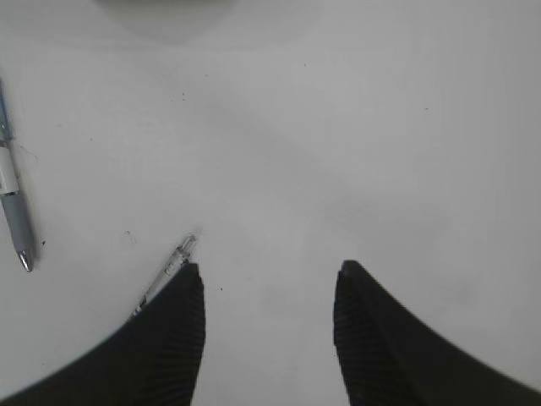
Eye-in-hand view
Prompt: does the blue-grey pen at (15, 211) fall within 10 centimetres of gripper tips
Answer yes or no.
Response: No.

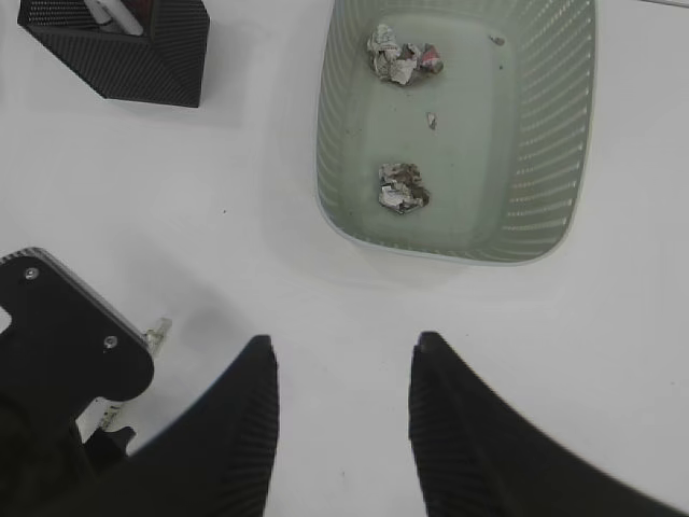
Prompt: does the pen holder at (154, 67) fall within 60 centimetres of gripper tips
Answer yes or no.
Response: Yes.

